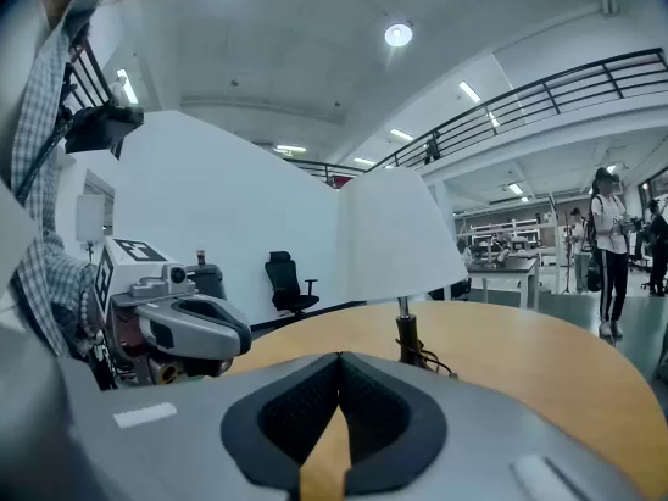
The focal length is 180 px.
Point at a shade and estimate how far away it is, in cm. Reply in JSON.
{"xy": [397, 238], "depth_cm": 19.2}
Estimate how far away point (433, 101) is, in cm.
364.3
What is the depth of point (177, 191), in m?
1.729
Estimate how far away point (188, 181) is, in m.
1.804
